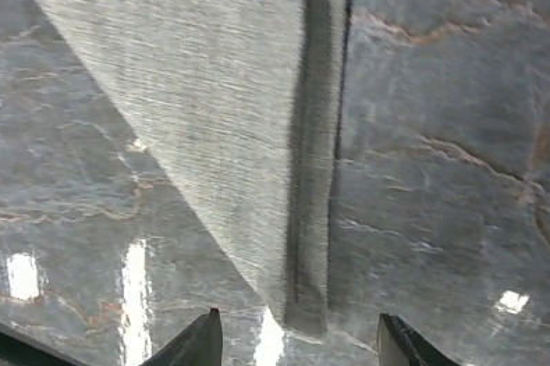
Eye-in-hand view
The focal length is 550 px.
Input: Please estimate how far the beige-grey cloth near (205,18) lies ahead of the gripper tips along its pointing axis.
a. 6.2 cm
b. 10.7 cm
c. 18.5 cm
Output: a
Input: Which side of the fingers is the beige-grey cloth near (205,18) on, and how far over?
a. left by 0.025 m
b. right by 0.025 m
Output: a
